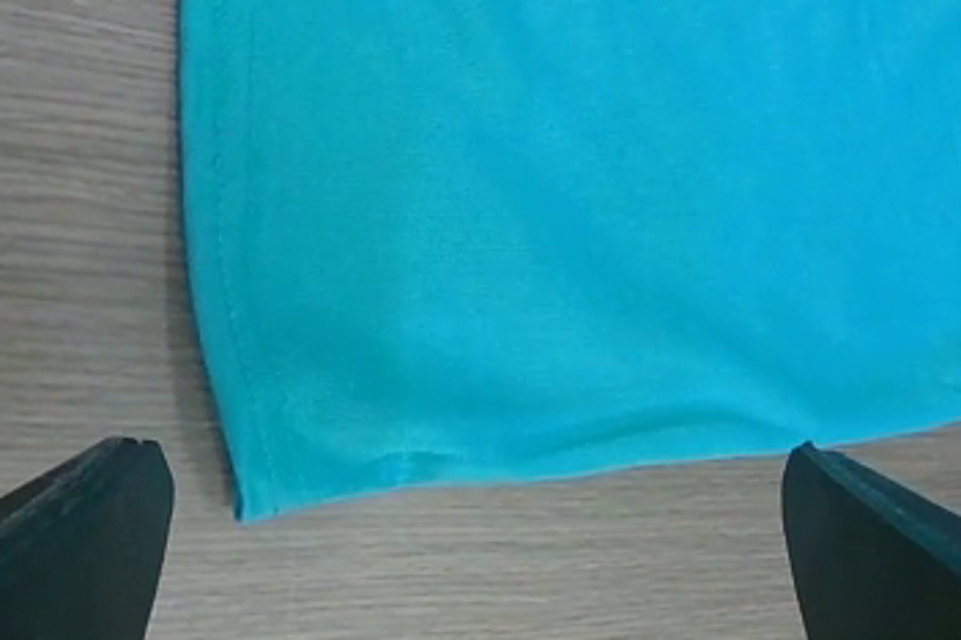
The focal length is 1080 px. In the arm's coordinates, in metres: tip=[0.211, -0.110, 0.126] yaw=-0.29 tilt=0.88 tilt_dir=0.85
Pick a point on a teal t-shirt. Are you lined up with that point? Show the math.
Teal t-shirt: at (735, 61)
Where the gripper would land if lowered straight down: (258, 368)
Gap right in the picture ≈ 0.135 m
Gap up in the picture ≈ 0.079 m
Picture right, in the arm's axes = (cos(yaw), sin(yaw)) = (cos(-0.29), sin(-0.29)) = (0.958, -0.286)
Picture up, in the arm's axes = (-sin(yaw), cos(yaw)) = (0.286, 0.958)
Move = gap right × picture right + gap up × picture up = 0.135 × (0.958, -0.286) + 0.079 × (0.286, 0.958) = (0.152, 0.037) m
New position = tip + move = (0.211, -0.110) + (0.152, 0.037) = (0.363, -0.073) m
Distance to move = √(0.152² + 0.037²) = 0.156 m
Lined up (within 0.02 m)? 0.156 ≥ 0.02, so no
